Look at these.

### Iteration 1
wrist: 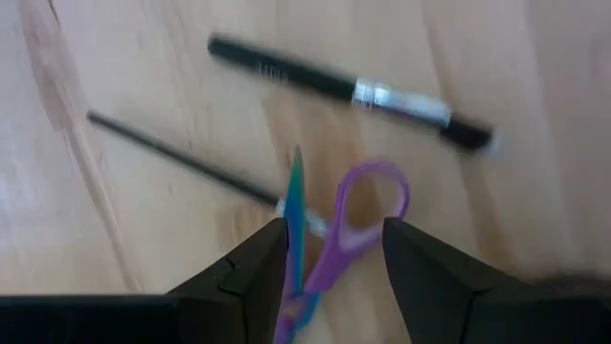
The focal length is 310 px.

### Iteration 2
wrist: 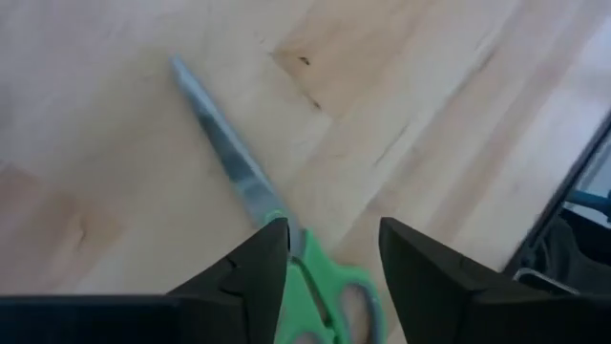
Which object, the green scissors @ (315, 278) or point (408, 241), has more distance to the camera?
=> The green scissors @ (315, 278).
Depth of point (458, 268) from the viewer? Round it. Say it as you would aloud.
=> Seven centimetres.
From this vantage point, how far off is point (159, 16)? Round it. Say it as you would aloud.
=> Eleven centimetres.
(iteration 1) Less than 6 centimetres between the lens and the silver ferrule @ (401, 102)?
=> No.

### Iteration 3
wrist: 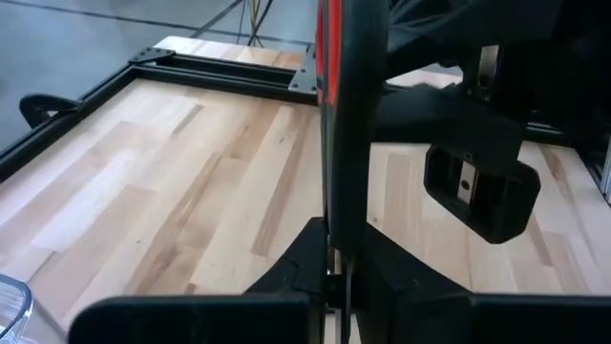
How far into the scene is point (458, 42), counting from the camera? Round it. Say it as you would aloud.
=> Ten centimetres.
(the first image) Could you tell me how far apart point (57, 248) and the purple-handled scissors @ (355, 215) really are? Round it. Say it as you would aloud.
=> Sixteen centimetres.
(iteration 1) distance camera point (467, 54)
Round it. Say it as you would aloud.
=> Fifteen centimetres.
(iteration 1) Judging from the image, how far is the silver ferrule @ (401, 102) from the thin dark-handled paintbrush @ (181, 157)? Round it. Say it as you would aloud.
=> Eleven centimetres.
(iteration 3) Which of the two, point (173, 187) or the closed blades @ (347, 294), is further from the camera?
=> Point (173, 187).
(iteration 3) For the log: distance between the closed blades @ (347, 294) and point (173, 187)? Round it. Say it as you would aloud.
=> Thirty-four centimetres.
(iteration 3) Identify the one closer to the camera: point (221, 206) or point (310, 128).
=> Point (221, 206).
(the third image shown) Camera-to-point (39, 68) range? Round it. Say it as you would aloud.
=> Two hundred twenty-nine centimetres.
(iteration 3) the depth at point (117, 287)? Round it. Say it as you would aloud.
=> Twenty-eight centimetres.
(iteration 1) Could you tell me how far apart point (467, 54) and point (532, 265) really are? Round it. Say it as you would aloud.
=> Eleven centimetres.
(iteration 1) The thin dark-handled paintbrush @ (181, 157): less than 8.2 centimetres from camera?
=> No.
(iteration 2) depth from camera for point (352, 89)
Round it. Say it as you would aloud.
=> Fifteen centimetres.
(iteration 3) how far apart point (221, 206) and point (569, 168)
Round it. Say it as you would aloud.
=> Forty-seven centimetres.
